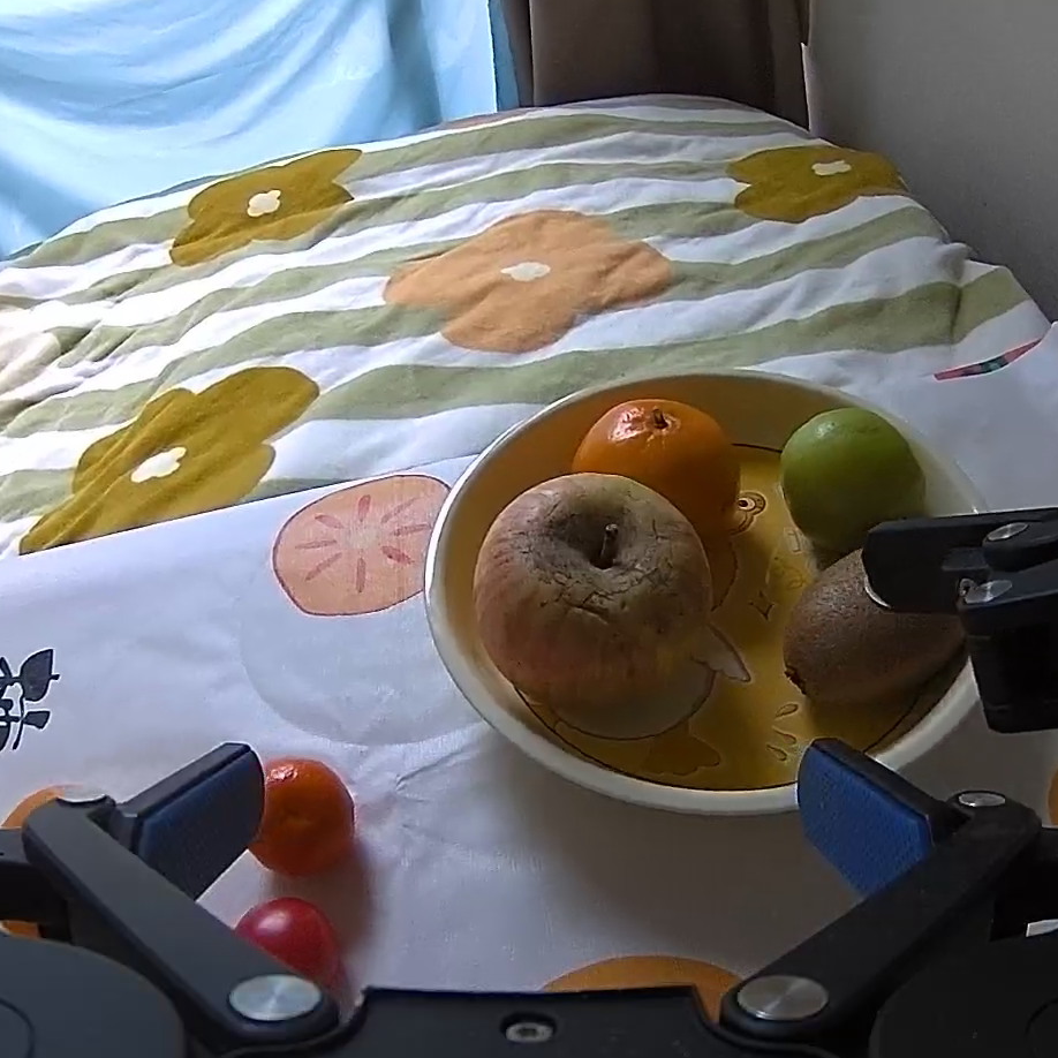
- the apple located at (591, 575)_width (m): 0.068
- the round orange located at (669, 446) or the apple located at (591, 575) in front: apple
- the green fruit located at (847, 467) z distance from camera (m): 0.280
